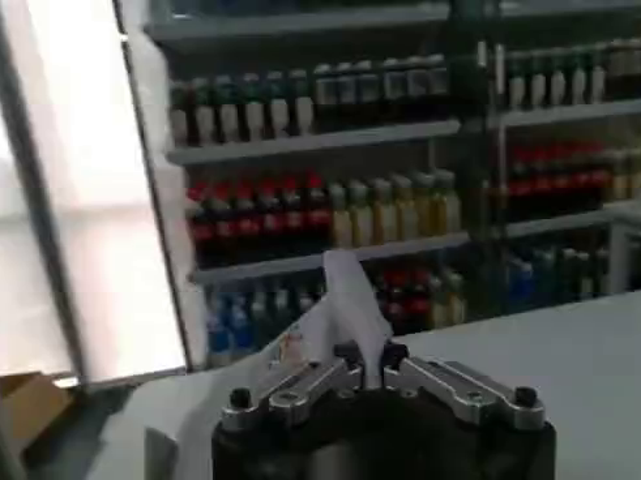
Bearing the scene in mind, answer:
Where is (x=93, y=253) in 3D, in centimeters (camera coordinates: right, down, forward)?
(-98.2, 6.0, 191.4)

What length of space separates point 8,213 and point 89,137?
1.547 ft

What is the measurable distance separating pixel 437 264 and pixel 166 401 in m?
1.199

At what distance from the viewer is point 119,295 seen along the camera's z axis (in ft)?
6.435

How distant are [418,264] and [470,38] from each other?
28.68 inches

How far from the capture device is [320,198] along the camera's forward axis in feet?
4.337

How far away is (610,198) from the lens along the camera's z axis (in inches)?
56.79

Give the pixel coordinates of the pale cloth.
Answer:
[355,299]

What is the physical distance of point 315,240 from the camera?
1.359 metres

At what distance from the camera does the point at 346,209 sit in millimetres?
1358

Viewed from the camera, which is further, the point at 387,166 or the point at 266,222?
the point at 387,166

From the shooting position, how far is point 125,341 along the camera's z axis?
6.578 ft

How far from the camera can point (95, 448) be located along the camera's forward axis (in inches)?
66.54

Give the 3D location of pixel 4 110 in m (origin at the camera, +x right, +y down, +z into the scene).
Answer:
(-1.216, -0.501, 1.724)

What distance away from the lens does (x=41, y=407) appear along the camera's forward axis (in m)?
1.755

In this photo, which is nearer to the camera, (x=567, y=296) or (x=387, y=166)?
(x=567, y=296)

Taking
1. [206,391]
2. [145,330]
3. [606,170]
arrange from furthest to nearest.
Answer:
1. [145,330]
2. [606,170]
3. [206,391]

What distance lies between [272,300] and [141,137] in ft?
2.017
